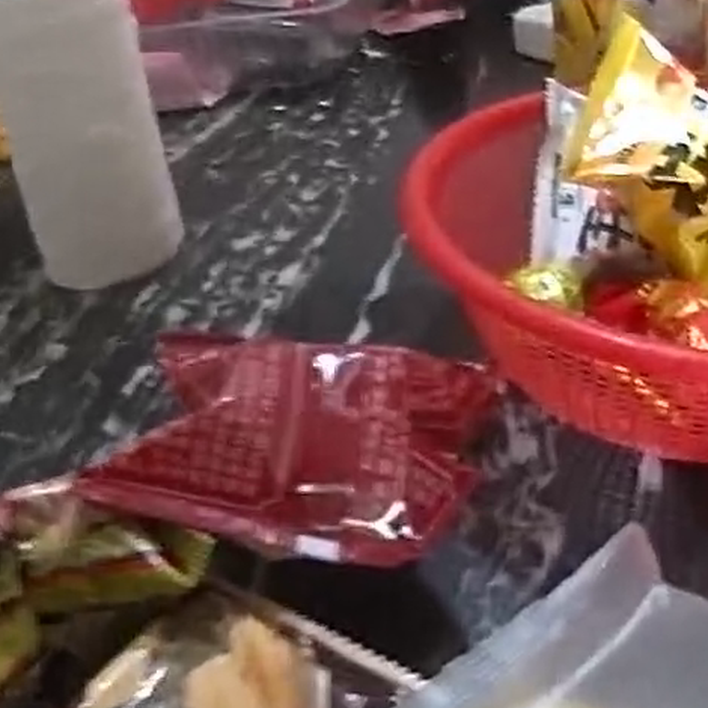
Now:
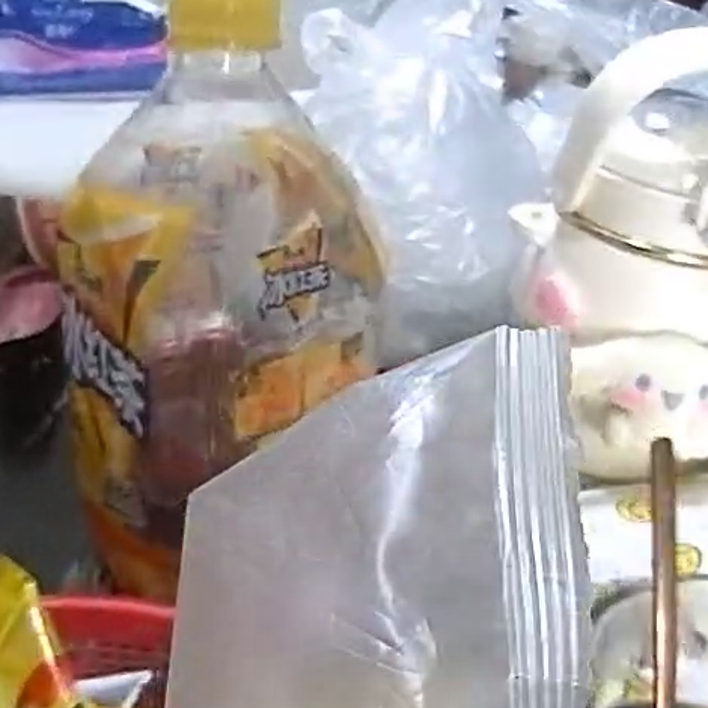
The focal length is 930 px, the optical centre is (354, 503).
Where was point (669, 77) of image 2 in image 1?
out of view
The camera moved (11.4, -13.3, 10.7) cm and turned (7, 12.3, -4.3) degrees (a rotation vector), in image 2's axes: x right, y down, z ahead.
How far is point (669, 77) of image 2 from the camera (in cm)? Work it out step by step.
In image 1: out of view, so can't triangulate
Estimated depth ~ 25.9 cm
